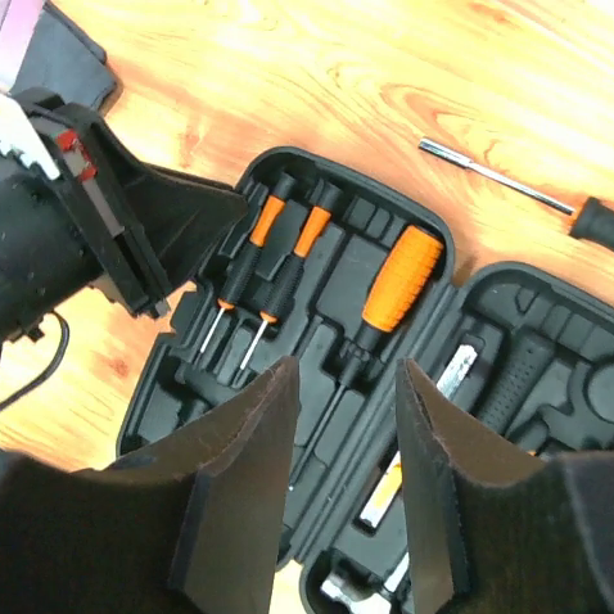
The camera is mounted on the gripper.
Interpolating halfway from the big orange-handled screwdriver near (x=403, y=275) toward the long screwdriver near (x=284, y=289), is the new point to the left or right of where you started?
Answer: Left
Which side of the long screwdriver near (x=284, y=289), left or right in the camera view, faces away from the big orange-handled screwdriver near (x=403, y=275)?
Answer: Left
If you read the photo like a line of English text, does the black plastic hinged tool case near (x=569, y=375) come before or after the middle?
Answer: After
